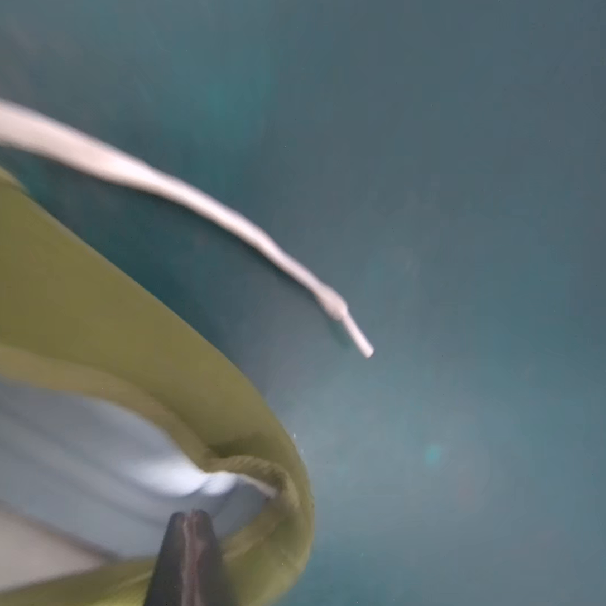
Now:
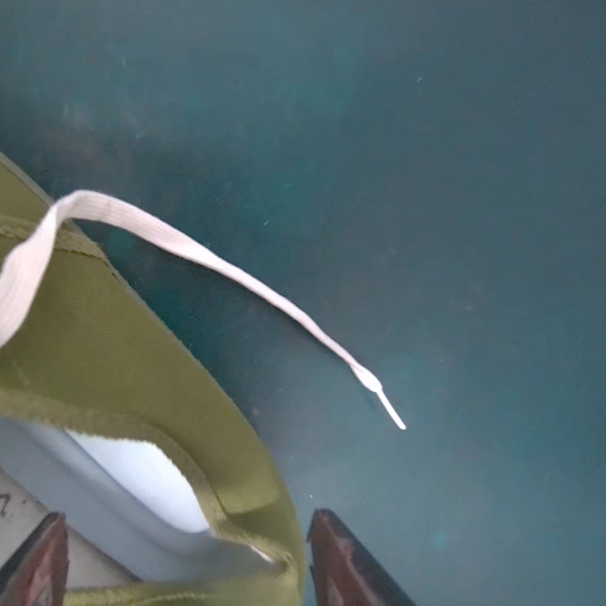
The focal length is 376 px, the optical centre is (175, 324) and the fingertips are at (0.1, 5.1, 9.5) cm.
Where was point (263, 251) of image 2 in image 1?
[198, 164]
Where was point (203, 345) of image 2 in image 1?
[154, 281]
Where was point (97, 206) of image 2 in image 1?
[0, 124]
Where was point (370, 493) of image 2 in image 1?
[350, 421]
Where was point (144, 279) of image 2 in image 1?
[73, 213]
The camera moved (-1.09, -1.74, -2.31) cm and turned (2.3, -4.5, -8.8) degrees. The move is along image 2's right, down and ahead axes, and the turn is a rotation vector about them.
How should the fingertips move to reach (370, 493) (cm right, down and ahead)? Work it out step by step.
Same point in image 1: (350, 421)
Lens distortion: small, but non-square pixels can throw off triangulation
Depth by eye ≈ 19.3 cm
Right of the camera ≈ 10.0 cm
Down from the camera ≈ 8.1 cm
Offset = (right, down, depth) − fingertips = (10.0, 8.1, 19.3) − (0.1, 5.1, 9.5) = (9.9, 3.0, 9.8) cm
Is that point where the fingertips would close? no
